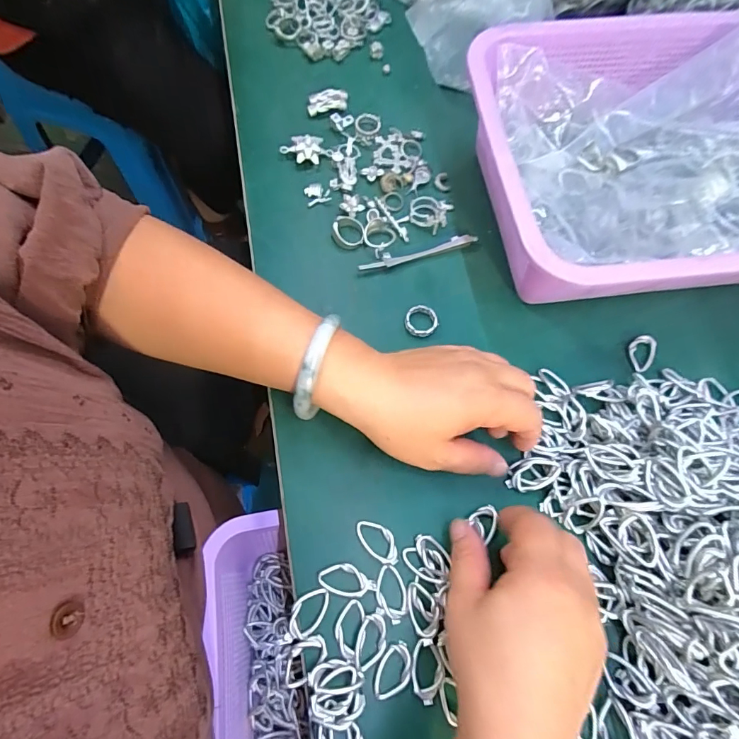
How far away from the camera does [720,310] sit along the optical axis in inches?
14.38

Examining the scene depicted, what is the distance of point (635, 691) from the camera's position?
0.246 meters

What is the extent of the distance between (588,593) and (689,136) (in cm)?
36.2

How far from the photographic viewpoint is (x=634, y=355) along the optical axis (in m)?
0.341

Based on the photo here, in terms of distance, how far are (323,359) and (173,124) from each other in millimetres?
722

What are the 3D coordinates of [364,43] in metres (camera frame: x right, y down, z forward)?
(-0.009, -0.319, 0.445)

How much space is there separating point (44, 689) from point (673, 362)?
0.424 m

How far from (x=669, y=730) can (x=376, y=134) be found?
1.545 ft

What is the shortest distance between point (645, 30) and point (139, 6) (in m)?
0.693

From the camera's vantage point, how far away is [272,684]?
0.971 feet

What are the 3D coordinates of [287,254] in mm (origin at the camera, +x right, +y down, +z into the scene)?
(-70, -92, 348)

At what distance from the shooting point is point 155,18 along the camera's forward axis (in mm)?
671

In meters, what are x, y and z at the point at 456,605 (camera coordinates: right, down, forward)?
(0.044, 0.125, 0.214)

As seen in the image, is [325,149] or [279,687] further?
[325,149]

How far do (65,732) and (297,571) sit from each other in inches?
5.61

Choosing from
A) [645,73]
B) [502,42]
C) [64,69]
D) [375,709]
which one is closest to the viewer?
[375,709]

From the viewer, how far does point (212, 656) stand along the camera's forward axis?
0.256 meters

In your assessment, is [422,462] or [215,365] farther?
[215,365]

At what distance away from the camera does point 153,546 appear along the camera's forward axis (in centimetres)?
18.5

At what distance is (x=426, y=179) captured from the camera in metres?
0.387

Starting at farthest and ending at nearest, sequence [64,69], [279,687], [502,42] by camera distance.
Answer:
[64,69] → [502,42] → [279,687]

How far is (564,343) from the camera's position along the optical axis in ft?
1.142
